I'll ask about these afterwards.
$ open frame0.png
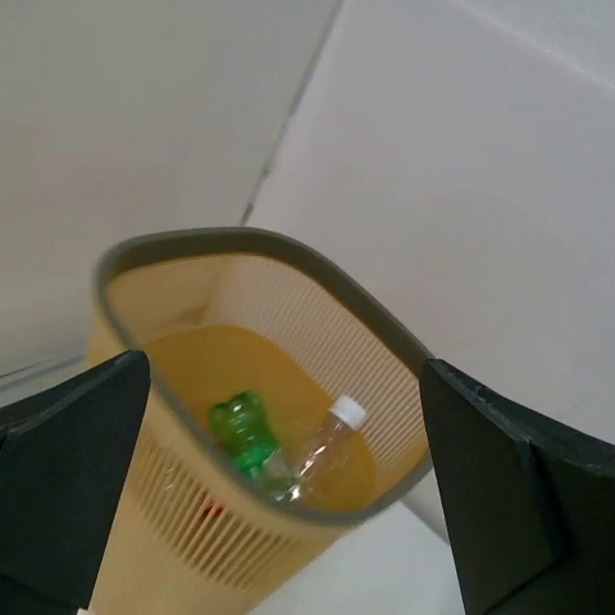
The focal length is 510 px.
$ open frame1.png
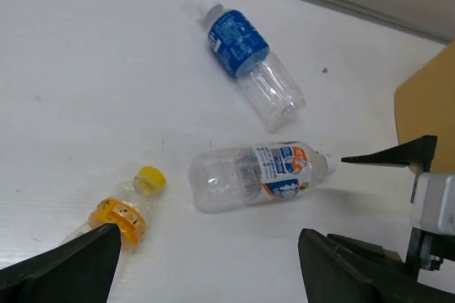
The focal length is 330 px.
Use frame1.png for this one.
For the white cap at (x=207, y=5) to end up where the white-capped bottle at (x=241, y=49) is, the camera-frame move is 0.046 m to the right, 0.077 m down and 0.030 m back.
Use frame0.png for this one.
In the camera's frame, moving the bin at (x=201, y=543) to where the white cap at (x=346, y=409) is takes 0.099 m to the right, 0.047 m up and 0.168 m forward.
